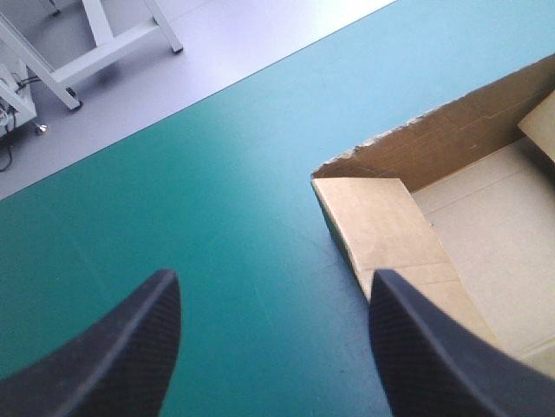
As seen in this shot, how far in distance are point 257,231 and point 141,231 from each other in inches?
6.12

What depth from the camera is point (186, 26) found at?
7.207ft

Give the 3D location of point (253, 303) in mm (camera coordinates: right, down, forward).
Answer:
(-21, 121, 444)

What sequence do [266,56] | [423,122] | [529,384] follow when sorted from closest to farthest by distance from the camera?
[529,384] < [423,122] < [266,56]

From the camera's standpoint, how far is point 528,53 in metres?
0.51

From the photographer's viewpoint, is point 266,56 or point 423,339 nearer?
point 423,339

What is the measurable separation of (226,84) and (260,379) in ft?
5.21

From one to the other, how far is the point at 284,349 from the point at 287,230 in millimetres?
126

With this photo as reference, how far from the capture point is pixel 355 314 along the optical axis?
16.07 inches

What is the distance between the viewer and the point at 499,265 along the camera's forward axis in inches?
15.38

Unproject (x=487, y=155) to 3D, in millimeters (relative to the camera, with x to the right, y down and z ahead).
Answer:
(219, -32, 444)

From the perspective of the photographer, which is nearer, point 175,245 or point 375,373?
point 375,373

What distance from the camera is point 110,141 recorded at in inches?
74.45

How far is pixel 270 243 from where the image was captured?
475 millimetres

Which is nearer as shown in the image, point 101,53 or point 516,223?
point 516,223

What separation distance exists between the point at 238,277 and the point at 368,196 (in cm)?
18.5

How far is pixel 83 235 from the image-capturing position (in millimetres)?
563

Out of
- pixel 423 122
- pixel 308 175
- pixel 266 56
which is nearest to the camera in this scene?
pixel 423 122

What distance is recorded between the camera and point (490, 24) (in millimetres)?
547

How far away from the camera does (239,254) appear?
47.9 centimetres

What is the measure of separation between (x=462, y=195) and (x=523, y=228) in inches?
2.39

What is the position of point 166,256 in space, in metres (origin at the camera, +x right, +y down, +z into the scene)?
(-0.127, 0.082, 0.507)

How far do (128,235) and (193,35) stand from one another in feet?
5.89
